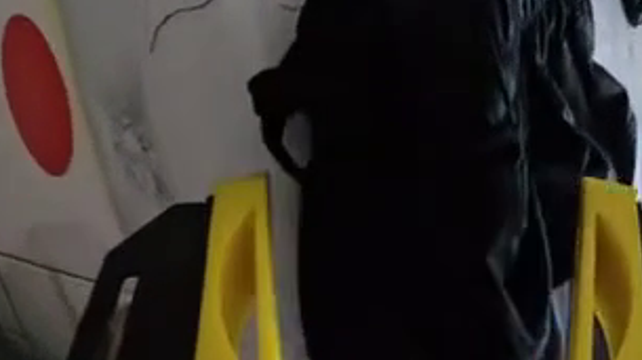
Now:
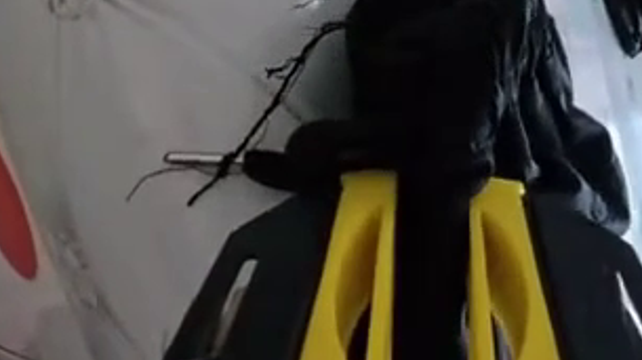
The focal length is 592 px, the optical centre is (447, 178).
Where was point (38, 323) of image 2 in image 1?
[58, 222]
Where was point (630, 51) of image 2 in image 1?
[634, 21]
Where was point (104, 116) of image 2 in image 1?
[199, 0]
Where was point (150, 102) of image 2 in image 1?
out of view
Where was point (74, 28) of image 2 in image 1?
out of view
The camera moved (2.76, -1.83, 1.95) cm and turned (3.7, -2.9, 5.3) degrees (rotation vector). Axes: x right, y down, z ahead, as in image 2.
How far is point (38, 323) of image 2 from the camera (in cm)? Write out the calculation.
Same point in image 1: (58, 222)
Lens distortion: too large to triangulate
Depth by eye: about 28.2 cm
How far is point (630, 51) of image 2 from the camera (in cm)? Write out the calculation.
Same point in image 1: (634, 21)
Lens distortion: too large to triangulate
Depth by eye: about 60.1 cm
